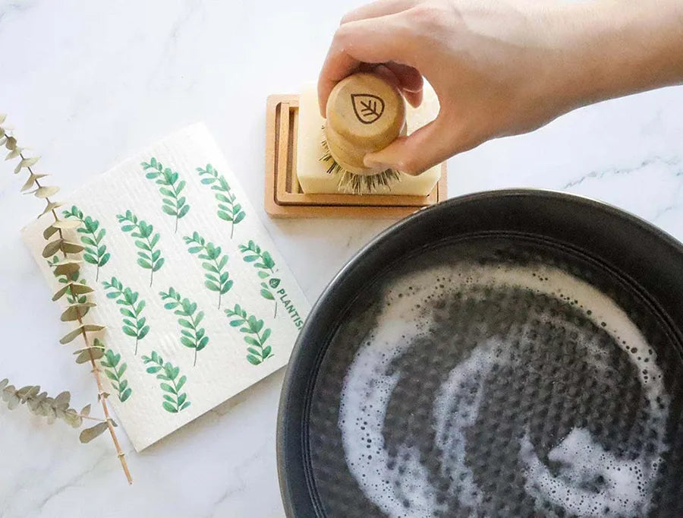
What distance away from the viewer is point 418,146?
45cm

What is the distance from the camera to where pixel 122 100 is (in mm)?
594

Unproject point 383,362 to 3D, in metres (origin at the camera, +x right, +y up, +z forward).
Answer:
(0.03, -0.08, 0.53)

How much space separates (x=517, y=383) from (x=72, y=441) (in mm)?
356

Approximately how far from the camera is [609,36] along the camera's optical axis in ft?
1.41

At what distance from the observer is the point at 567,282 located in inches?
21.1

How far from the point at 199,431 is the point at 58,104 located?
299 millimetres

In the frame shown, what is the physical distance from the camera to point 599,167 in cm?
59

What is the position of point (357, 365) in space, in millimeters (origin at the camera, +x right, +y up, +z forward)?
(12, -80, 524)

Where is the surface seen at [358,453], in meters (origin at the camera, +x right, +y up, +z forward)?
(0.01, -0.14, 0.52)

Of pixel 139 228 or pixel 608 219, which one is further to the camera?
pixel 139 228

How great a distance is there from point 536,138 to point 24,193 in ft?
1.42

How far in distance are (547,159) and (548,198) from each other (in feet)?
0.39

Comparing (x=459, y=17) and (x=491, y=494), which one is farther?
(x=491, y=494)

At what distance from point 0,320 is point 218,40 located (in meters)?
0.30

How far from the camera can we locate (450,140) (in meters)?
0.44

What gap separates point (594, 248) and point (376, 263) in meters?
0.16

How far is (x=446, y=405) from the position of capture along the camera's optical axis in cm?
53

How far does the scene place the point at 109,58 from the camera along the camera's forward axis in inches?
23.5

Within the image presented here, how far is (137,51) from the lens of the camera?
0.60 metres

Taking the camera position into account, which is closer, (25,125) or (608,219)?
(608,219)
